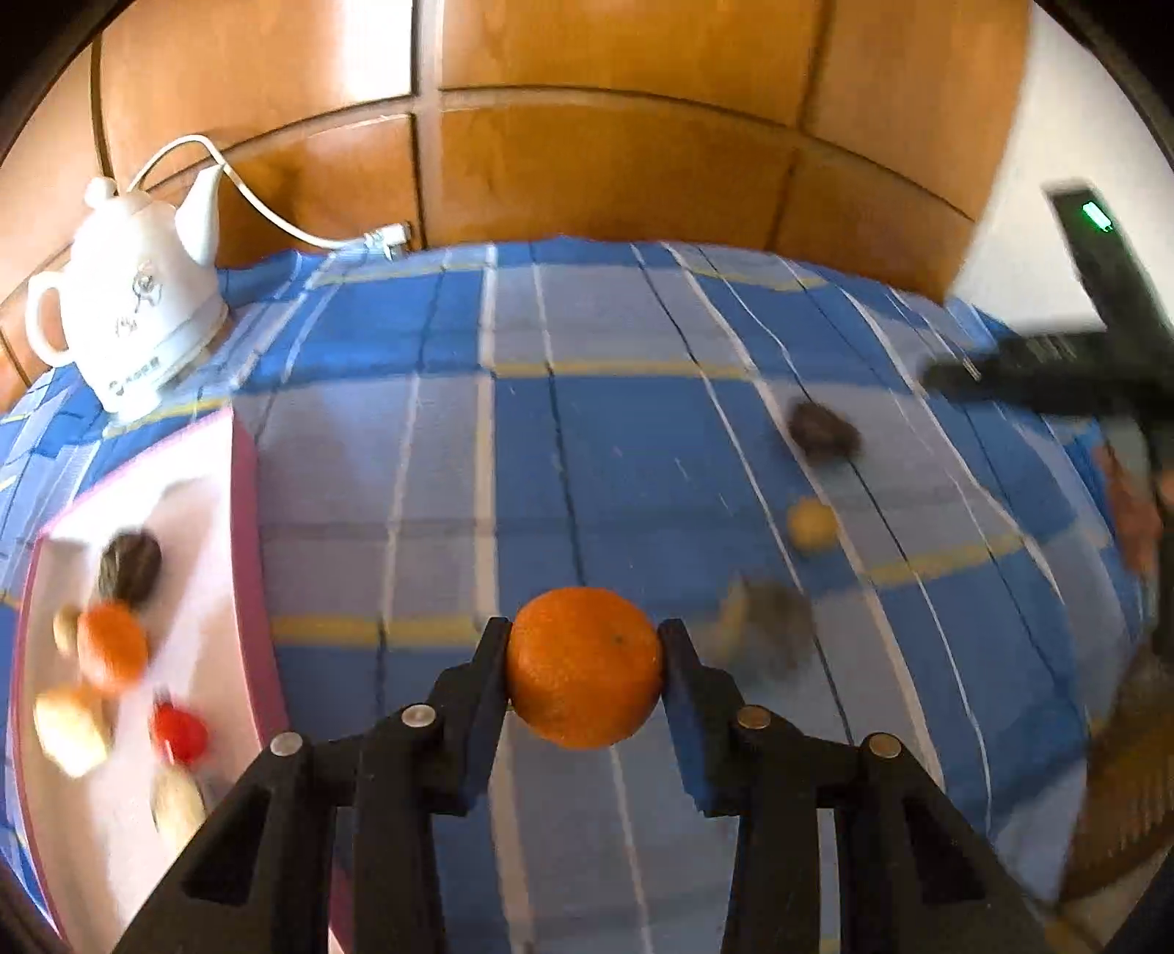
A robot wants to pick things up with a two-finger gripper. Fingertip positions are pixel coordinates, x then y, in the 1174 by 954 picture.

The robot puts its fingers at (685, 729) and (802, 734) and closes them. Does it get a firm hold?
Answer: No

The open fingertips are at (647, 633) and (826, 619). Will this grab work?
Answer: Yes

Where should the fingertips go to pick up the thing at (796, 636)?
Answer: [[735, 729], [756, 566]]

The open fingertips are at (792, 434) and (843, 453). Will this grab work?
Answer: No

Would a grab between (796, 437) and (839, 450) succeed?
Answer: No

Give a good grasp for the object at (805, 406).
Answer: [[770, 428], [862, 459]]

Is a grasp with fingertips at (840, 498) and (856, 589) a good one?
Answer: No

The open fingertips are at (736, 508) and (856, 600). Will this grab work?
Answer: No

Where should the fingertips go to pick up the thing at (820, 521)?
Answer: [[773, 502], [843, 565]]

